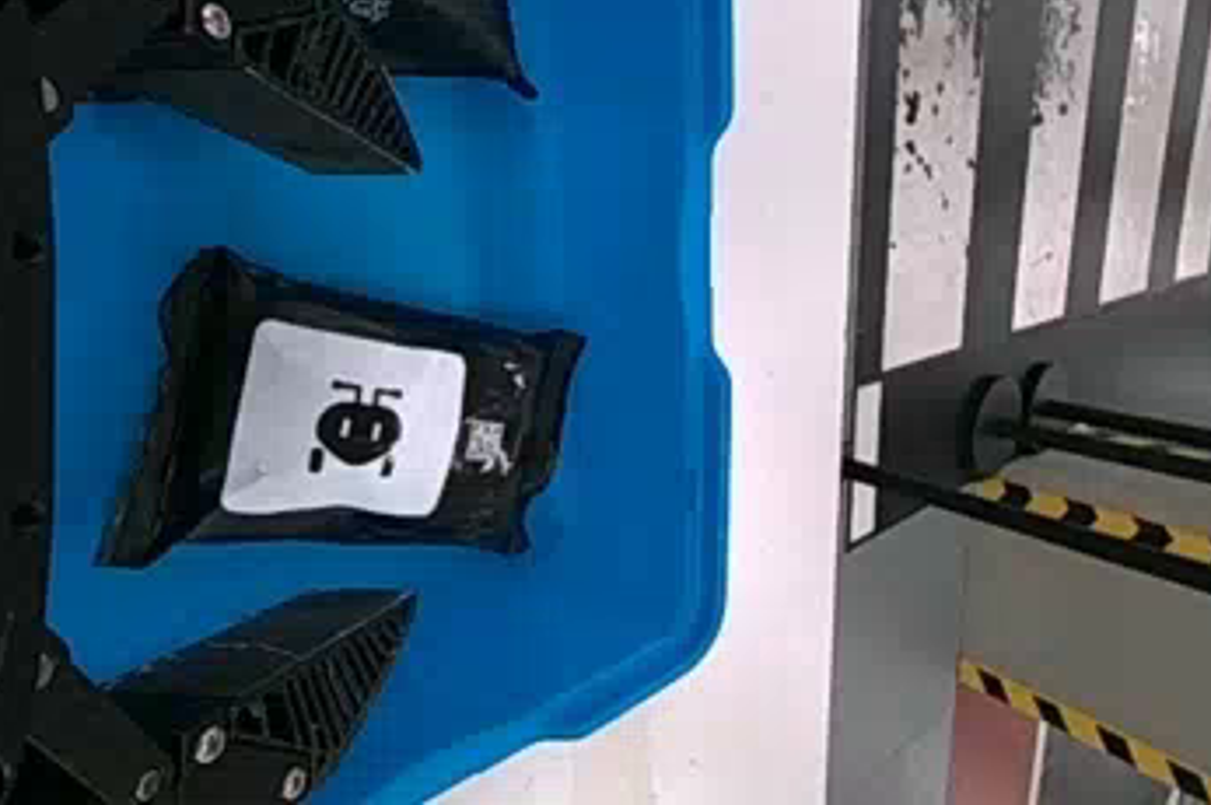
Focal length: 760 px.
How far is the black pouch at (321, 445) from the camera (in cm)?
24.3
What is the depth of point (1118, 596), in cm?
212.0
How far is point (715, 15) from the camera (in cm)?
24.7
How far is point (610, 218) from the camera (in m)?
0.280
